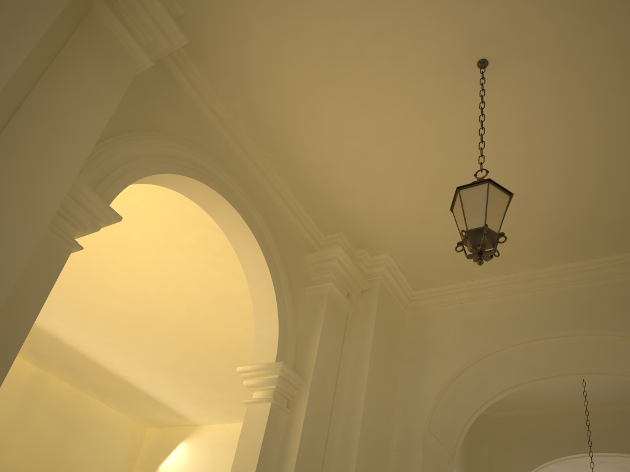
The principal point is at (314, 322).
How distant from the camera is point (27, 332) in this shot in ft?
12.7

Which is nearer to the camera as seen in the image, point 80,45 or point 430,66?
point 80,45

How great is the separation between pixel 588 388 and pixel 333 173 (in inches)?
270

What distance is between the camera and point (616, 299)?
7088mm

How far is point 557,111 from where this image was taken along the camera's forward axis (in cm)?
561

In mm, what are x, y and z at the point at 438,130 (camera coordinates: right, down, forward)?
(1384, -2148, 6044)

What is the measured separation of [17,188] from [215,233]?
4.79 m

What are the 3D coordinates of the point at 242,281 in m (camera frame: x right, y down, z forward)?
(-1.28, -0.70, 9.43)

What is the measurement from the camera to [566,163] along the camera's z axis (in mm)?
6127

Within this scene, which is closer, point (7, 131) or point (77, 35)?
point (7, 131)

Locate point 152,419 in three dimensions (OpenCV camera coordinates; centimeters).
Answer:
(-502, 301, 1661)

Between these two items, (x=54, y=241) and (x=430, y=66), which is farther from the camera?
(x=430, y=66)

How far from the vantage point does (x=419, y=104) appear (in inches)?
229

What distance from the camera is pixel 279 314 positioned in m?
6.68

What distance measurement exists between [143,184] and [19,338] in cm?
450

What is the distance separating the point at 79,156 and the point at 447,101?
12.3ft

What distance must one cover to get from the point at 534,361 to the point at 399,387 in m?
2.01

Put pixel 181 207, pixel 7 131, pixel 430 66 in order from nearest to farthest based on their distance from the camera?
pixel 7 131, pixel 430 66, pixel 181 207

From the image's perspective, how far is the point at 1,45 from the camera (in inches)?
135

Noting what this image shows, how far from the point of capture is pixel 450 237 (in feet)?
24.5

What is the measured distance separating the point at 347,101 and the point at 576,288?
13.5 feet

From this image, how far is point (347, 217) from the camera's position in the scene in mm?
7468

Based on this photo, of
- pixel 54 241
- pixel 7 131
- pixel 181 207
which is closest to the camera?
pixel 7 131
